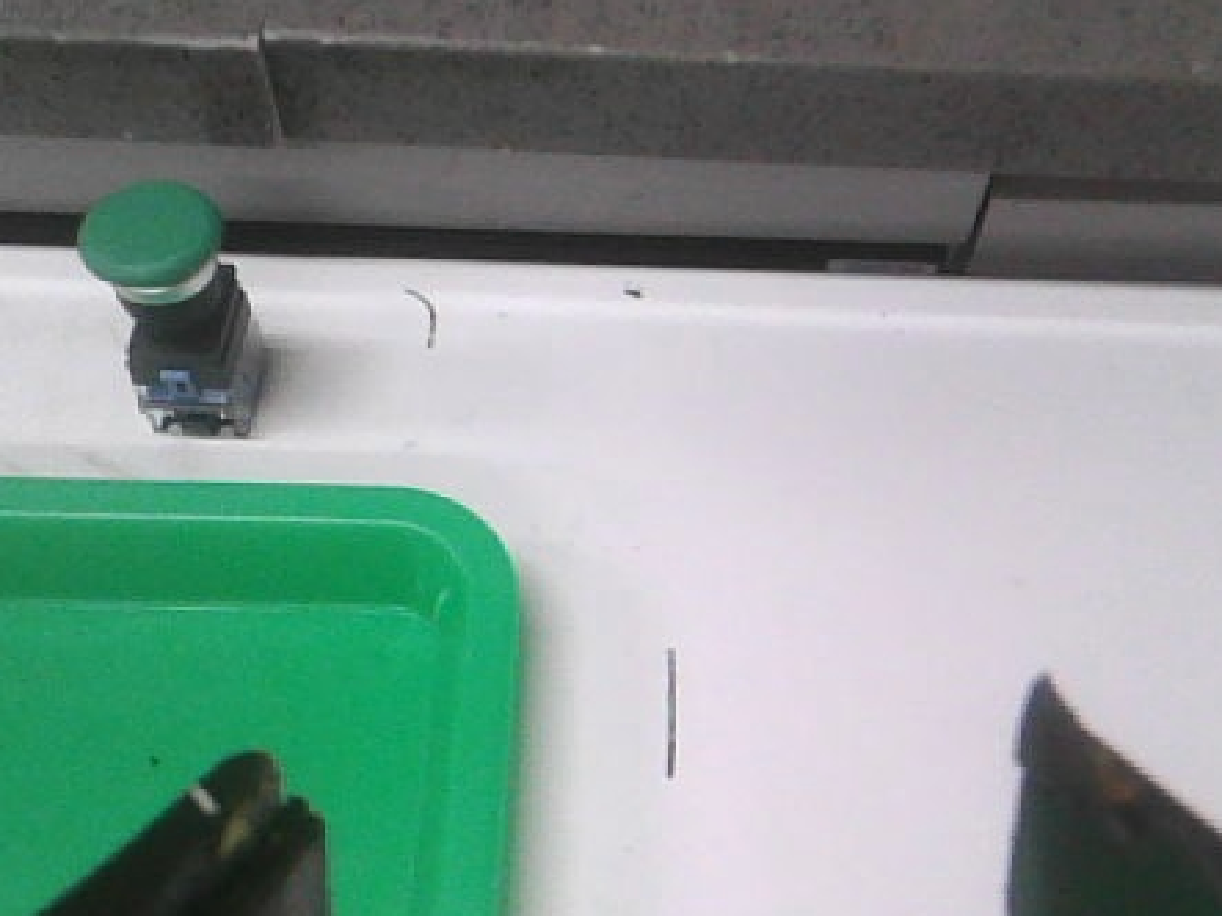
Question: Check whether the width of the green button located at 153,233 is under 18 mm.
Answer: No

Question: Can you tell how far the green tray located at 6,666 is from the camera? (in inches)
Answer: Roughly 14.6 in

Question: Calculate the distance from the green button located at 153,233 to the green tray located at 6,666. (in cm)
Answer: Roughly 12.4 cm

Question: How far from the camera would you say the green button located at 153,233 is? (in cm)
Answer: Roughly 36.8 cm

